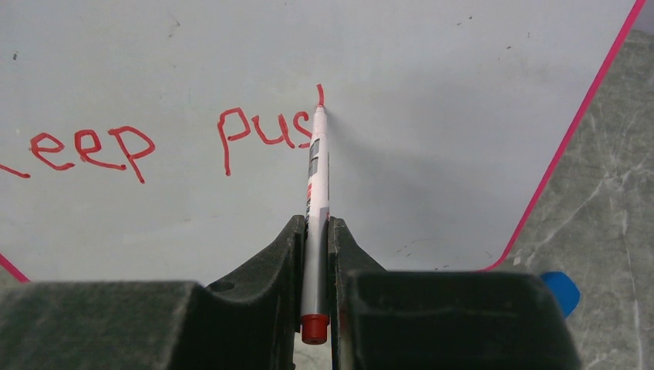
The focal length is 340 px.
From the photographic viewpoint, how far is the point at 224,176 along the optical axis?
0.221 m

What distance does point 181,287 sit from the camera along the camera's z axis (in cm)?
3.7

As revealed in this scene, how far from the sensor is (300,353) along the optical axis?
344 millimetres

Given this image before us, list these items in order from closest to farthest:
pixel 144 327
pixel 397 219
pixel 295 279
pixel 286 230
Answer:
pixel 144 327 → pixel 295 279 → pixel 286 230 → pixel 397 219

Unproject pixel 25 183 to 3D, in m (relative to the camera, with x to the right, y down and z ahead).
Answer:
(-0.185, 0.000, 0.199)

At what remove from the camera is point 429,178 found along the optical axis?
10.07 inches

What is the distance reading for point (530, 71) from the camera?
0.206m

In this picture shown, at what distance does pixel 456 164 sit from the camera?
0.252 m

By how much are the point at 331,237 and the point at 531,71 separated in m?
0.176

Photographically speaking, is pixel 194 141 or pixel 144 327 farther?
pixel 194 141

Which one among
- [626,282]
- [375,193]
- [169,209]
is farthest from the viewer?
[626,282]

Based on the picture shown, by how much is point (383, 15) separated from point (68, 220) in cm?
23.8

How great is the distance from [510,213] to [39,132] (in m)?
0.347

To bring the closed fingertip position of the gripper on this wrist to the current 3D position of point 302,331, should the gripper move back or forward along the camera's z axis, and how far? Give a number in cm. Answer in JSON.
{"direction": "back", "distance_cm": 4.6}

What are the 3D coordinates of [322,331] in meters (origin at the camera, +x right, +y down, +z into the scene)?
(-0.003, 0.046, 0.103)

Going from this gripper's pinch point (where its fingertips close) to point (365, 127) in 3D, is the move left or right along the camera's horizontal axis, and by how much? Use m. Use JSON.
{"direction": "right", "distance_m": 0.027}

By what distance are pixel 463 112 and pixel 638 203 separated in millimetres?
375

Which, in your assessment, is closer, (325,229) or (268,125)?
(325,229)

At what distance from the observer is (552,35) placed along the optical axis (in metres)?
0.192

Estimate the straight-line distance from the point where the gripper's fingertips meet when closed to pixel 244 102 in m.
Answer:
0.089

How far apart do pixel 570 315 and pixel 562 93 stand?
29.4 centimetres

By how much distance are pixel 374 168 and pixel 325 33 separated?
10.1cm

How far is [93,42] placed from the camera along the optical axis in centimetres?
15.6

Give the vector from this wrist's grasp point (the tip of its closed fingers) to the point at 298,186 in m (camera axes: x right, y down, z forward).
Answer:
(-0.019, -0.016, 0.089)

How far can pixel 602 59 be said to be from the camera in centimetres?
20.8

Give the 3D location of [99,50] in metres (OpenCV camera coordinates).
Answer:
(-0.113, -0.064, 0.159)

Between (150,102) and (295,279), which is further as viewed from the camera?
(150,102)
